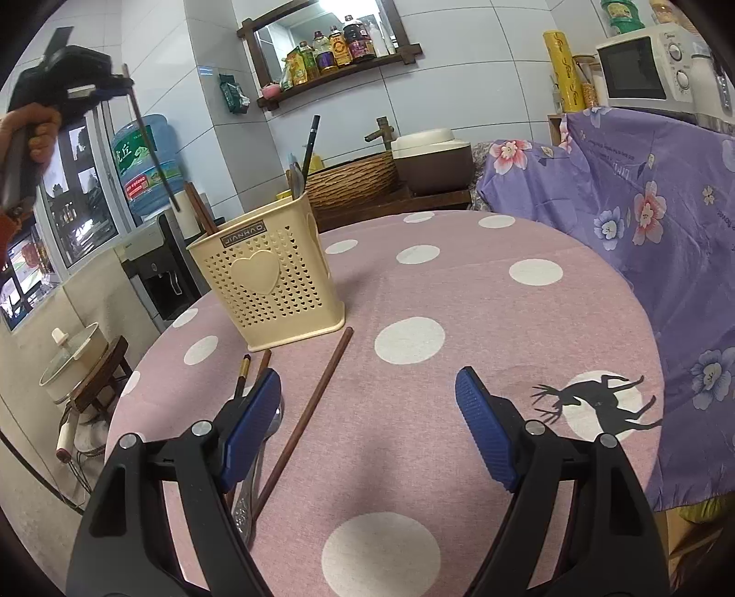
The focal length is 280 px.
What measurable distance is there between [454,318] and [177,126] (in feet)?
4.077

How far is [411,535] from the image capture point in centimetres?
12.1

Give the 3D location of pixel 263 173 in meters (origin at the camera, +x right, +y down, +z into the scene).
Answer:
(-0.462, -0.543, 1.103)

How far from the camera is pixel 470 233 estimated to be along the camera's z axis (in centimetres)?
45.9

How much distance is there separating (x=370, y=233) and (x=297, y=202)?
0.356m

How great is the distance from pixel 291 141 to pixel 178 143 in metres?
0.544

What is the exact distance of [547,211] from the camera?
63.3cm

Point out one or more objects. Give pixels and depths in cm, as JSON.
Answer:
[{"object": "metal spoon", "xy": [248, 495], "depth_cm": 16.2}, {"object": "dark chopstick", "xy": [310, 142], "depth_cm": 28.2}, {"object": "loose brown chopstick", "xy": [308, 413], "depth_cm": 22.5}, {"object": "pink dotted tablecloth", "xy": [483, 321], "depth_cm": 26.6}]

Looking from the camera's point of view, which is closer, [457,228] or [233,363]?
[233,363]

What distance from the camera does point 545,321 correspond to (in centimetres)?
23.5

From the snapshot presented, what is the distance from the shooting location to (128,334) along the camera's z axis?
0.832 metres

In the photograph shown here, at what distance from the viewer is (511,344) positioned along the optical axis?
22.8cm

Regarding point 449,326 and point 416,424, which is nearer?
point 416,424

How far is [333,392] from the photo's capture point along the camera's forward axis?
0.245m

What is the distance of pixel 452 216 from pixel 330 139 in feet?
2.872

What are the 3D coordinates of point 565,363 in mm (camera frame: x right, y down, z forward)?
(164, 55, 188)

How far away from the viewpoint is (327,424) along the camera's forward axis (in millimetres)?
215
